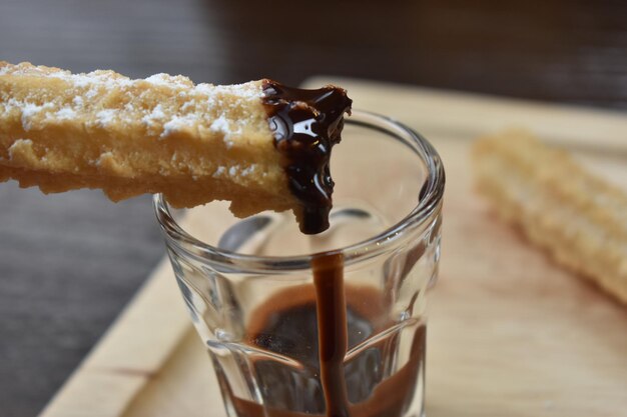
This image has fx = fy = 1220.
- distant one of the glass rim, the surface at x=582, y=356: surface at x=582, y=356
- range to the surface at x=387, y=242 (inches): 8
- depth of the surface at x=17, y=163 (inches): 8
- Distance (the surface at x=17, y=163, the glass rim at pixel x=350, y=250) (inches): 2
- the surface at x=387, y=242 ↔ the surface at x=123, y=154 distance (inches): 2
- the surface at x=123, y=154 depth (inches): 8
